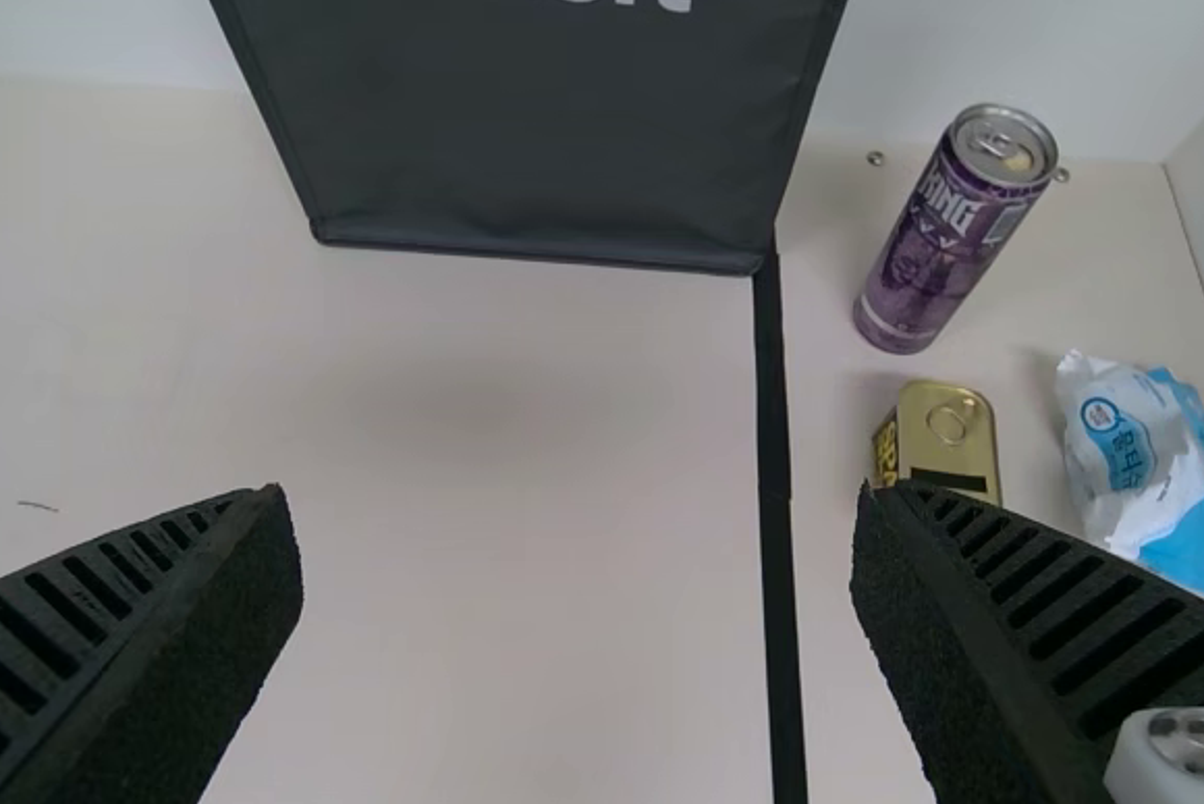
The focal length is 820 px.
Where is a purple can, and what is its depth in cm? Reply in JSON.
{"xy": [949, 233], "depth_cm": 42.1}
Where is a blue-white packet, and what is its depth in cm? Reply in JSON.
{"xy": [1153, 466], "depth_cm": 43.4}
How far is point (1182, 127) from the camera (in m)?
0.579
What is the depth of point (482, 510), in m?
0.455
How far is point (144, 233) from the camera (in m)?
0.518
